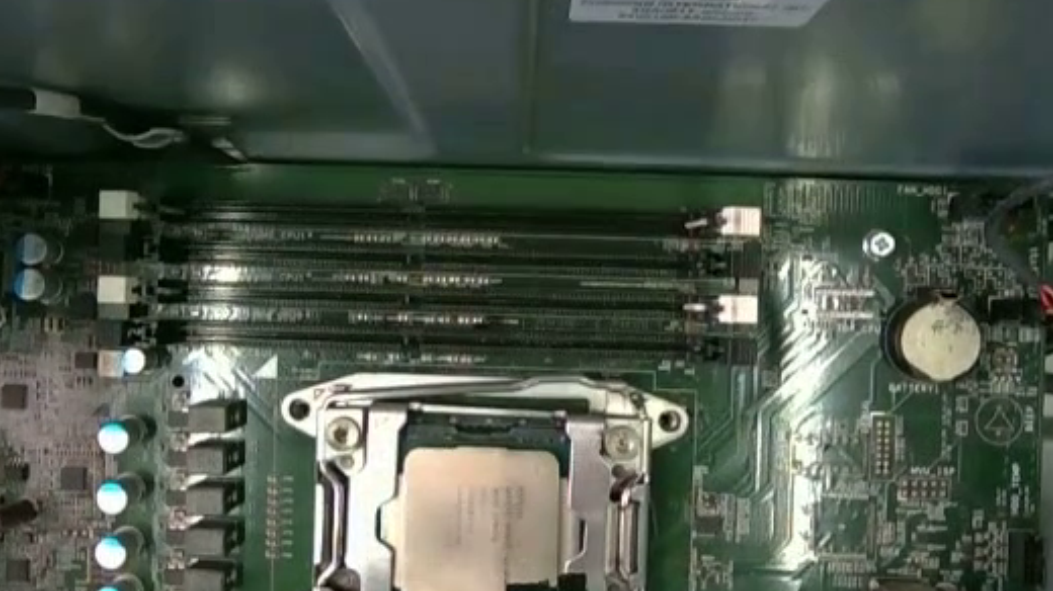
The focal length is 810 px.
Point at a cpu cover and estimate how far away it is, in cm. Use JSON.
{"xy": [482, 407], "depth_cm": 20.2}
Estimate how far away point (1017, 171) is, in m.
0.194
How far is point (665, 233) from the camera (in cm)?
20.1
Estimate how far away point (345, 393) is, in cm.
20.1
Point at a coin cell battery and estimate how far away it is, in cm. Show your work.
Position in the image: (932, 339)
Endpoints: (897, 306), (970, 371)
Span in the image = √((970 − 897)² + (371 − 306)²) = 98 px
True span ≈ 2.3 cm
Depth = focal length × true span ÷ span in the image = 810 × 2.3 ÷ 98 = 19.0 cm
